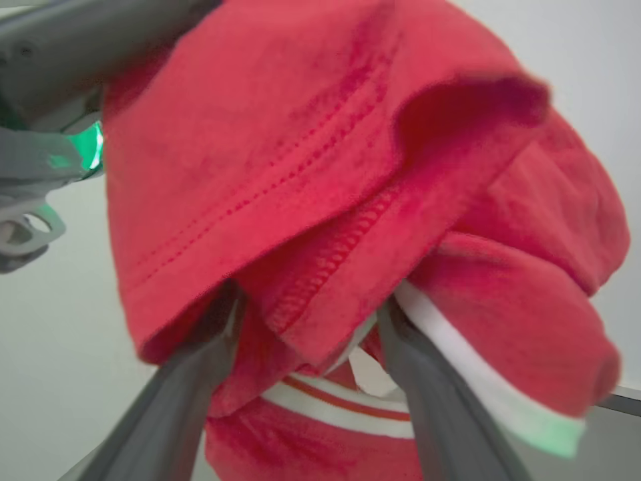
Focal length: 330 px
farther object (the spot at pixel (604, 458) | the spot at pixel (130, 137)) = The spot at pixel (604, 458).
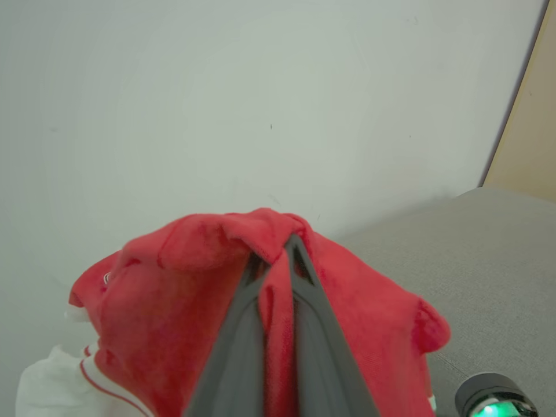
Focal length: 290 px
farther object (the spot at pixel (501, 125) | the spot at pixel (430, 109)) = The spot at pixel (501, 125).
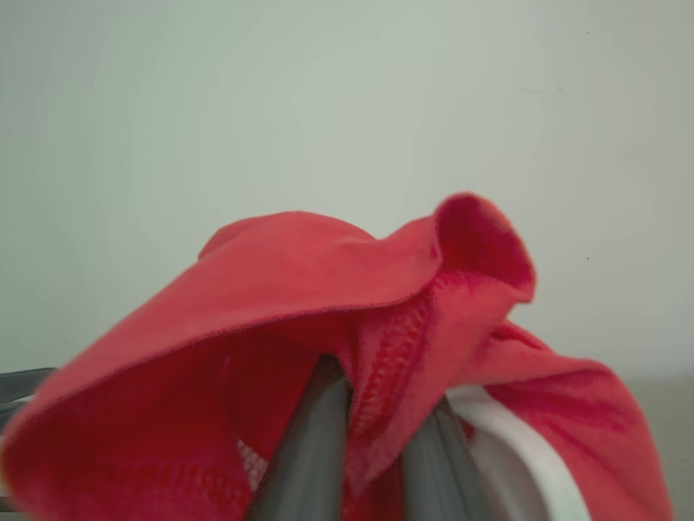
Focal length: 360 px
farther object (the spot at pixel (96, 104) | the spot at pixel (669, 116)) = The spot at pixel (669, 116).
